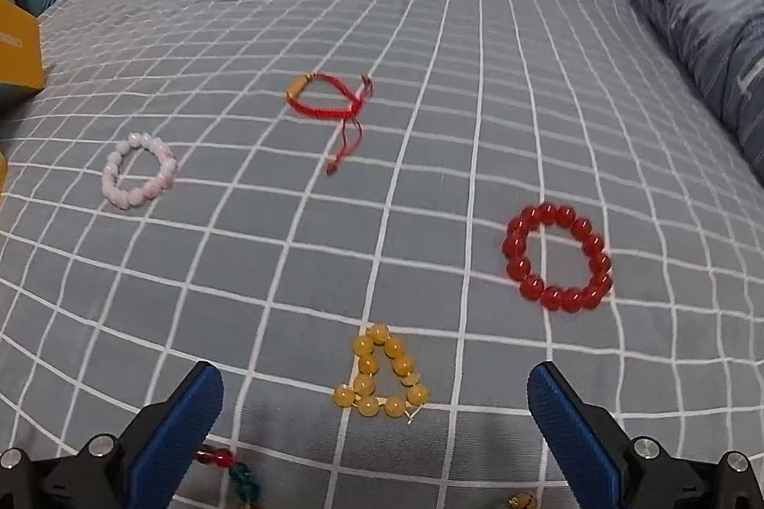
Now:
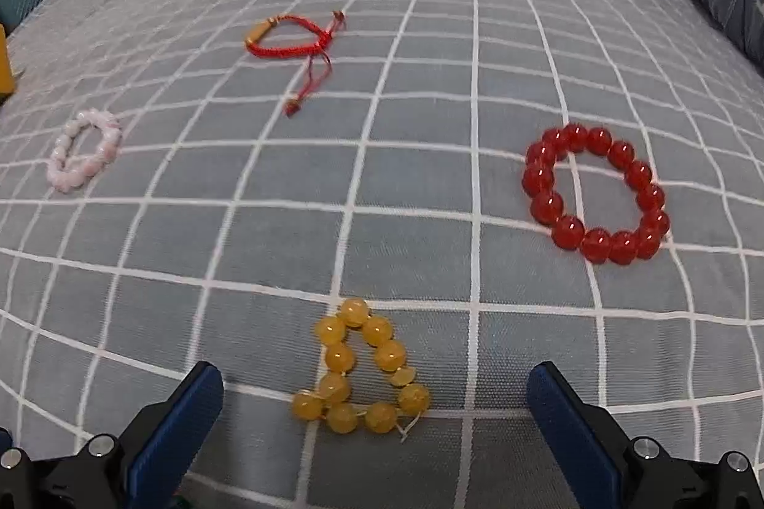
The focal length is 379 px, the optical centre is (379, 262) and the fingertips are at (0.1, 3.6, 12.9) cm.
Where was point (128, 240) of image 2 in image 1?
[195, 262]
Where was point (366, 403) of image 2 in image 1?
[385, 396]
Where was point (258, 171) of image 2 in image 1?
[305, 220]
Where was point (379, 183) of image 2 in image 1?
[398, 240]
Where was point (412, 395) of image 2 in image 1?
[417, 392]
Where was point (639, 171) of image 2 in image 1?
[593, 242]
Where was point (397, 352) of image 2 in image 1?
[408, 362]
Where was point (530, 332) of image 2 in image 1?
[499, 355]
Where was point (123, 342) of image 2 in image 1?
[191, 344]
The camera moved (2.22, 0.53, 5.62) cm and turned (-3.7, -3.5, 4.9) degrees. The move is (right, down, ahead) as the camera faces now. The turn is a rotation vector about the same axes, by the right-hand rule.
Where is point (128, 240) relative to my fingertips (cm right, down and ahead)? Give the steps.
Same point in image 1: (195, 262)
Lens distortion: too large to triangulate
Depth by eye ≈ 14.5 cm
Right of the camera ≈ -11.4 cm
Down from the camera ≈ -1.0 cm
From the fingertips = (right, down, depth) − fingertips = (-11.4, -1.0, 14.5) − (0.1, 3.6, 12.9) = (-11.5, -4.6, 1.6) cm
Is that point where the fingertips would close? no
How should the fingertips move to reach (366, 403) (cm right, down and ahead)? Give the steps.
Same point in image 1: (385, 396)
Lens distortion: small
Corrected for the turn = (385, 396) rotated by (3.7, 3.5, -4.9) degrees = (418, 368)
Disparity in x = 418 − 366 = 52 px
Pixels from centre = 418 − 379 = 39 px
Depth = (focal length × move right − pixels from centre × move ahead) / disparity = (379 × 2.22 − 39 × 5.62) / 52 = (841.38 − 219.18) / 52 = 622.2 / 52 = 12.0 cm
Right of the camera ≈ -0.4 cm
Down from the camera ≈ 4.7 cm
From the fingertips = (right, down, depth) − fingertips = (-0.4, 4.7, 12.0) − (0.1, 3.6, 12.9) = (-0.5, 1.1, -0.9) cm
Is that point where the fingertips would close? yes
